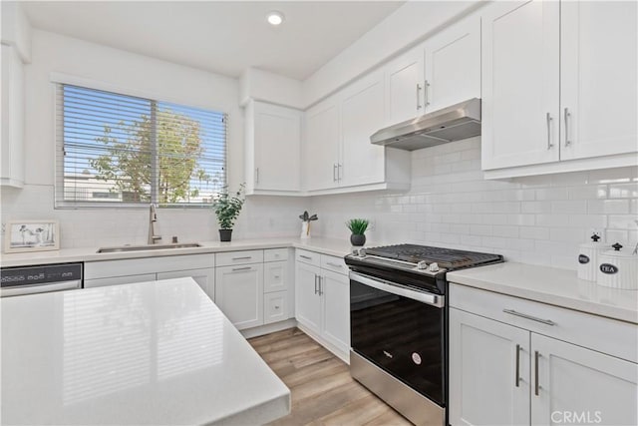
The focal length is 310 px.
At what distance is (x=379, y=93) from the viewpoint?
2545 millimetres

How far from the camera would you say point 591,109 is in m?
1.40

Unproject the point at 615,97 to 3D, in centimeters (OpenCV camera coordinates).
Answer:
(127, -49, 133)

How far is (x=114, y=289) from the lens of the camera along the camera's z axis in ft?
4.42

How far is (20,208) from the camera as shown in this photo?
2549 mm

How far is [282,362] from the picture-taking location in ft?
8.31

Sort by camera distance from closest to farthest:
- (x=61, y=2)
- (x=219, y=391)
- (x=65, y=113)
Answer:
(x=219, y=391) → (x=61, y=2) → (x=65, y=113)

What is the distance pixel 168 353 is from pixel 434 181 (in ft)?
7.31

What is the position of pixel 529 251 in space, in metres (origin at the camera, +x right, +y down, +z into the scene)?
(1.28, 0.24, 1.89)

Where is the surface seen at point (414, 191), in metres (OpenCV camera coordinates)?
(0.81, -0.19, 2.64)

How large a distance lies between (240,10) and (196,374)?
2564mm

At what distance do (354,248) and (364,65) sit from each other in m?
1.56

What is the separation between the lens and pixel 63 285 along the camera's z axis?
218 cm

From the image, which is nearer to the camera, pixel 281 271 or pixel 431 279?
pixel 431 279

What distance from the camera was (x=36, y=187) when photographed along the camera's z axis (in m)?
2.62

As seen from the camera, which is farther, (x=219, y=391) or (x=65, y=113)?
(x=65, y=113)

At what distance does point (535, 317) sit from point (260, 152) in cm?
281

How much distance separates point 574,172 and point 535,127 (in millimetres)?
331

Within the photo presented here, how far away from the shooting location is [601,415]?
1139mm

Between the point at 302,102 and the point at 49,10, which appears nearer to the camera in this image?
the point at 49,10

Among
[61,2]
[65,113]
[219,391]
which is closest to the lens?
[219,391]

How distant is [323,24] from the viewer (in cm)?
254

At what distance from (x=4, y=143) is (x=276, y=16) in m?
2.22
